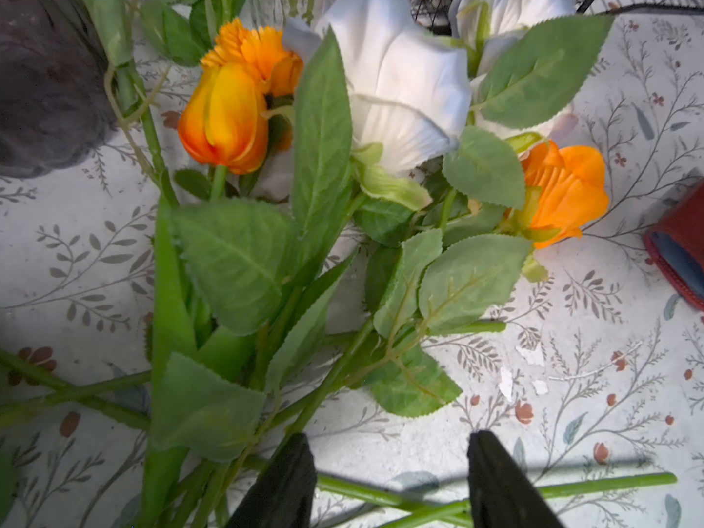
Give me the range from the camera to the point at x=396, y=207. I need it in mm.
about 169 mm
What distance separates the point at x=637, y=104 from the camera (mm)?
about 257 mm
Depth check: is the point at x=658, y=430 in front of the point at x=367, y=494 from the camera's point of view?
no
